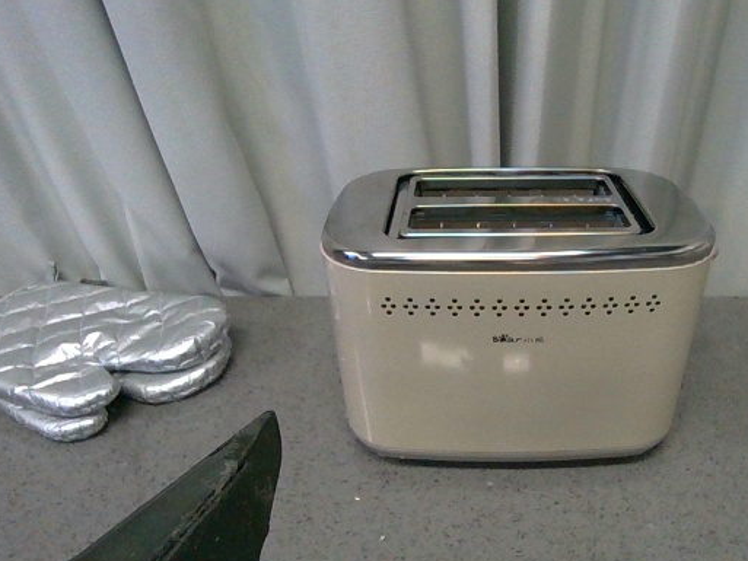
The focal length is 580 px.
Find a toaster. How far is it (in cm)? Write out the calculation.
Pixel: (515, 305)
Edge pixels: (333, 314), (696, 314)
Size in the image = 696 - 333 = 363 px
Real size ≈ 23.2 cm
Distance from the camera = focal length · real size / size in the image = 580 · 23.2 / 363 = 37.1 cm
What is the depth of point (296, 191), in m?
0.618
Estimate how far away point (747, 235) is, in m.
0.618
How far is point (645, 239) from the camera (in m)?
0.348
